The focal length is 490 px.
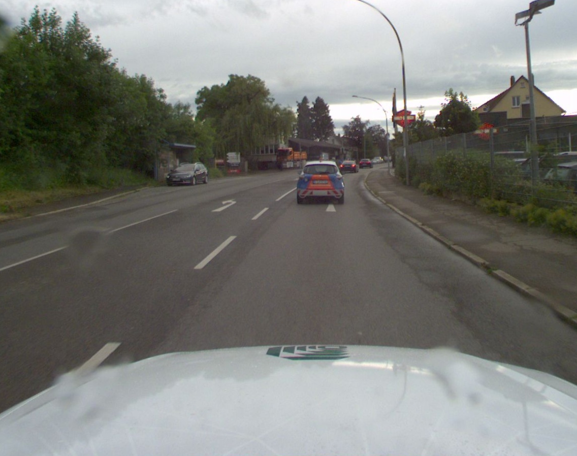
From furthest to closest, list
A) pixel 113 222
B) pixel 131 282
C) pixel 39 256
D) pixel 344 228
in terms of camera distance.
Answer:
pixel 113 222
pixel 344 228
pixel 39 256
pixel 131 282

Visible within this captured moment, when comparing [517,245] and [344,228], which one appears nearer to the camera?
[517,245]

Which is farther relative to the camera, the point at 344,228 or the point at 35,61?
the point at 35,61

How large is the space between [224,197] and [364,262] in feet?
46.3

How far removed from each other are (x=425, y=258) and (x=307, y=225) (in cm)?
428

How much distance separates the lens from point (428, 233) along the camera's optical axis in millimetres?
10211

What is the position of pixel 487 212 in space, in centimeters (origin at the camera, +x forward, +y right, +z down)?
(1200, 489, -41)

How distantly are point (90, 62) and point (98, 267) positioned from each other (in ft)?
64.8

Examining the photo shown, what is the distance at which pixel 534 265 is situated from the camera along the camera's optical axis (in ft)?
21.6

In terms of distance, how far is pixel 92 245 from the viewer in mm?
9433

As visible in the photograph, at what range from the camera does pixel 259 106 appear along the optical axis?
6736cm

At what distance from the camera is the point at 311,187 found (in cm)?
1684

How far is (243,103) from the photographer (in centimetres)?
7270

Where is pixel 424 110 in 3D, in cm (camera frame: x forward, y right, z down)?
(7239, 2065, -1765)

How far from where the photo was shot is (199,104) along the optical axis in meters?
75.8

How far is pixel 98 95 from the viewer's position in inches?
948

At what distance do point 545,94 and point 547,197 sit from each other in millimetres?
60453

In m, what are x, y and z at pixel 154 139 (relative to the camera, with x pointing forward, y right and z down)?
(34.85, -9.52, -6.28)

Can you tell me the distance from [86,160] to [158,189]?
4095 millimetres

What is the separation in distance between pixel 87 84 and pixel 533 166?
20741 mm

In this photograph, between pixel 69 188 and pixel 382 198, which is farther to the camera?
pixel 69 188

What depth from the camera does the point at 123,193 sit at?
78.6 ft

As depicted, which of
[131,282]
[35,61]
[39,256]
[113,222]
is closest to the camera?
[131,282]
